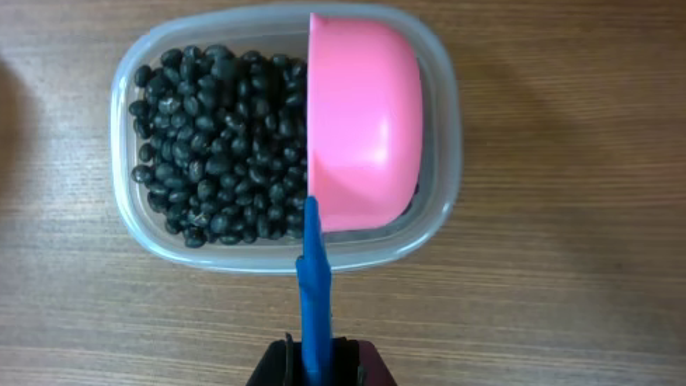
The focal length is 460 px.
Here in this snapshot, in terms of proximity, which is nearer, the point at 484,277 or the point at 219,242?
the point at 219,242

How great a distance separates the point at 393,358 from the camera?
0.275 meters

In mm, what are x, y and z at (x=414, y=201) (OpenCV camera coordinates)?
(36, 4, 236)

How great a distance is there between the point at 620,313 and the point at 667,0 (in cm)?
18.4

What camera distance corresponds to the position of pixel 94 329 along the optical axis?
0.283m

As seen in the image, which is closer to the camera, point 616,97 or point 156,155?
point 156,155

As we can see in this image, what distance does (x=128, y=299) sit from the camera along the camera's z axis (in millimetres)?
282

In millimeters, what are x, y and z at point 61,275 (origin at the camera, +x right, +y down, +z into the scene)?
(-182, 53, 284)

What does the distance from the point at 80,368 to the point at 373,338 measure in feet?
0.621

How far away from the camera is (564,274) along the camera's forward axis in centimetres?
27.1

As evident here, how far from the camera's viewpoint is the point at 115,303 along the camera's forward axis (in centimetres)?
28.2

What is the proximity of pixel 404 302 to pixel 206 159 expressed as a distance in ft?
0.472

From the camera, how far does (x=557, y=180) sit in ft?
0.890

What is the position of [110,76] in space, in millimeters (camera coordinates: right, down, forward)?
(-148, -74, 283)

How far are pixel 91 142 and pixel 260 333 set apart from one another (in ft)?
0.530

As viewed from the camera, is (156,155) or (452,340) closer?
(156,155)

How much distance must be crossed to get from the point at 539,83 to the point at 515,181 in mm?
59

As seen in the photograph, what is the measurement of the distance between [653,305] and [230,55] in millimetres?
274

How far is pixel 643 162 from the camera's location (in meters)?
0.269

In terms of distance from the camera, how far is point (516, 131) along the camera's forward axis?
10.72 inches

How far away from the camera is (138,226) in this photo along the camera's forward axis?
8.09 inches
